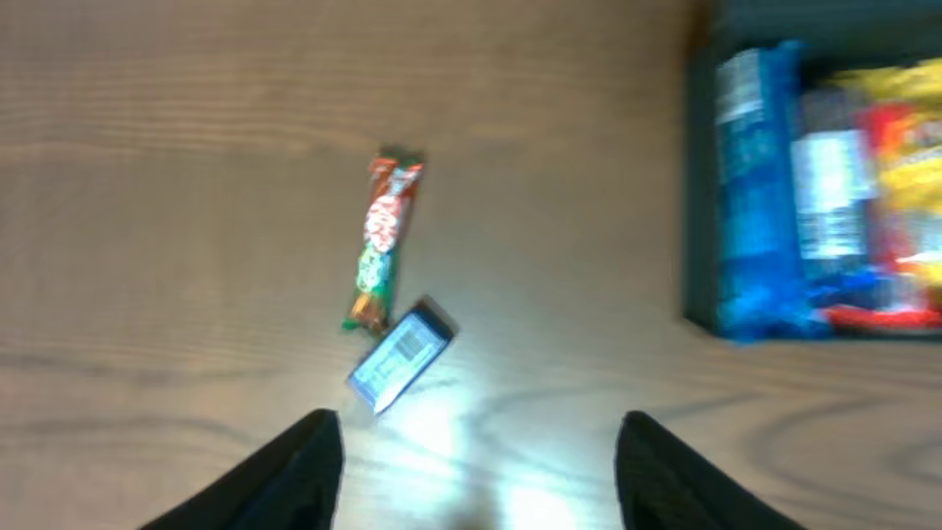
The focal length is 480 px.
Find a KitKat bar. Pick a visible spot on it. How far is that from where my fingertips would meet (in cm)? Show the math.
Where the fingertips would meet: at (470, 434), depth: about 9.5 cm
KitKat bar: at (398, 167), depth: about 36.6 cm
Forward = object depth - fingertip depth = 36.6 - 9.5 = 27.1 cm
Right of the fingertips: about -5.8 cm
Down from the fingertips: about -10.9 cm
Distance = sqrt(forward^2 + right^2 + down^2) = sqrt(27.1^2 + (-5.8)^2 + (-10.9)^2) = 29.8 cm
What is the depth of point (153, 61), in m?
0.404
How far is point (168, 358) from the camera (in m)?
0.416
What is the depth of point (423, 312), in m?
0.366
